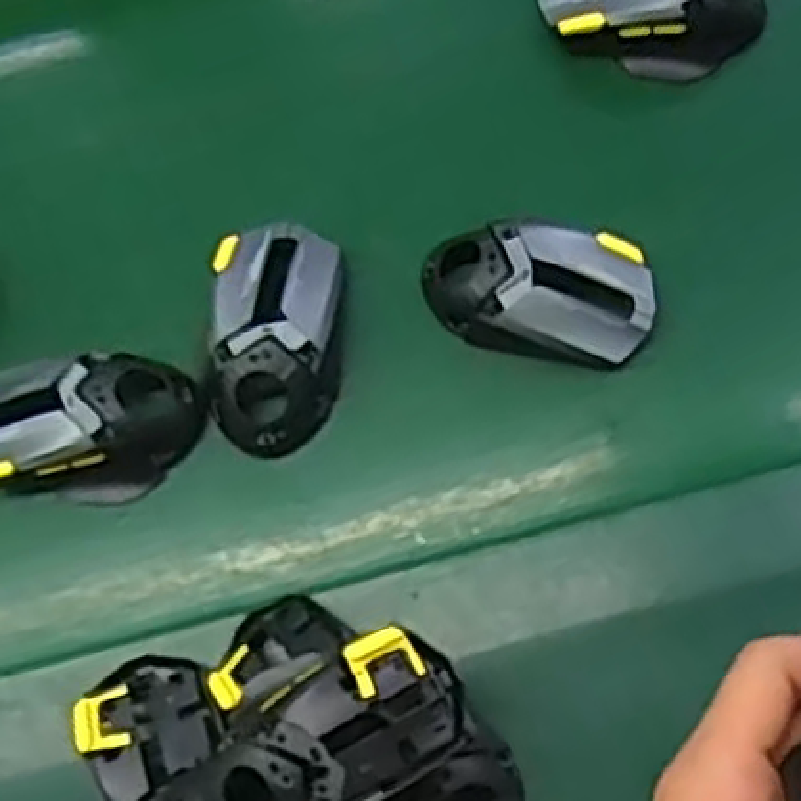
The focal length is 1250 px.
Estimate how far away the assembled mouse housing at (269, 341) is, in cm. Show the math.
Opposite edges: (279, 223), (270, 459)
True span ≈ 12.0 cm
Span in the image = sqrt((279 - 270)^2 + (459 - 223)^2) = 236 px
Distance = focal length * true span / span in the image = 1250 * 12.0 / 236 = 63.6 cm
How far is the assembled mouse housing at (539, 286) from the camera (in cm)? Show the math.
Opposite edges: (421, 271), (658, 311)
True span ≈ 12.2 cm
Span in the image = sqrt((658 - 421)^2 + (311 - 271)^2) = 240 px
Distance = focal length * true span / span in the image = 1250 * 12.2 / 240 = 63.5 cm
